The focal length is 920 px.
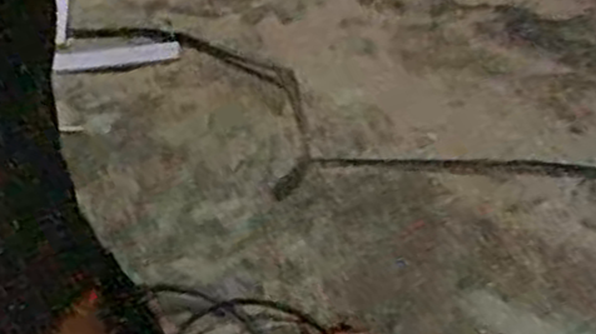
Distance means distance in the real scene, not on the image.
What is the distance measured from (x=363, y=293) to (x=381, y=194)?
15.6cm

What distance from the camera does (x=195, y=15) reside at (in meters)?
1.333

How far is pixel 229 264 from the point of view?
0.983 m

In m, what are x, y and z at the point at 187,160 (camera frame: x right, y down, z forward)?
(-0.134, -0.008, 1.107)

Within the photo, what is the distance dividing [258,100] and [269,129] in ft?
0.164

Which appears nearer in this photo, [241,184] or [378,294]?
[378,294]

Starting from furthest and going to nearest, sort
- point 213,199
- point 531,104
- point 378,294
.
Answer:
point 531,104 > point 213,199 > point 378,294

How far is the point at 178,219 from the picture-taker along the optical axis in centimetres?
104.2

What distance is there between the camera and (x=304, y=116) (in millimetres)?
1139

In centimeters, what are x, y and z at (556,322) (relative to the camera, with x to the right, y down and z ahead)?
(25.7, 15.5, 93.6)

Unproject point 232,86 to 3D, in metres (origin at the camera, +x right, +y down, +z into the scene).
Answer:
(-0.083, -0.101, 1.167)

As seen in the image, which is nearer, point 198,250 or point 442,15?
point 198,250

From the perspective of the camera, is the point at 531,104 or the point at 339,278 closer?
the point at 339,278

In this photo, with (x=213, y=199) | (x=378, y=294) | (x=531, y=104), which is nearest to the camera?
(x=378, y=294)

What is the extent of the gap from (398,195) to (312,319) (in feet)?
0.698

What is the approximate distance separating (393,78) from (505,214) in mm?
364

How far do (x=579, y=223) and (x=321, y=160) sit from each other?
302mm

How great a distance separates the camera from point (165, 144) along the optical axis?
112.3 cm

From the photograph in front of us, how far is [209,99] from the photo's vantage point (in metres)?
1.164

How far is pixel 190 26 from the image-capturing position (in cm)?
127.6

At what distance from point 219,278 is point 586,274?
0.404 m

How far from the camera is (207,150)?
1.112 m

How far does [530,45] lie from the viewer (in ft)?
4.017
